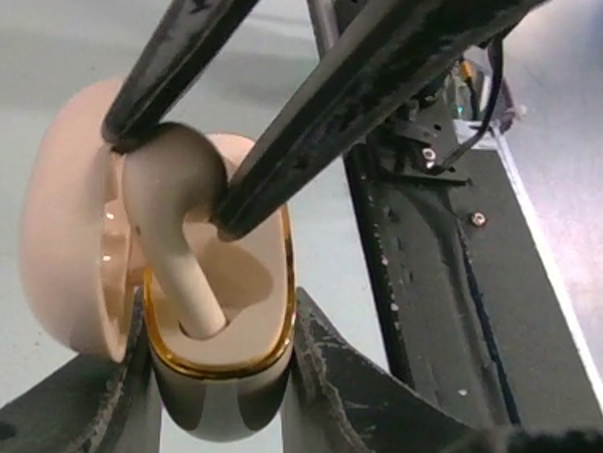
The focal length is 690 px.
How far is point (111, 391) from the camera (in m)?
0.090
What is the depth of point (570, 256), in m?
0.473
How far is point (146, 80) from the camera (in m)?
0.084
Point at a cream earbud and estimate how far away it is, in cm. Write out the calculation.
Pixel: (176, 165)
Endpoints: (174, 124), (174, 306)
Span in pixels = 306 − 124 = 182 px
Physical span ≈ 2.6 cm
Distance = focal length × physical span / span in pixels = 690 × 2.6 / 182 = 9.9 cm
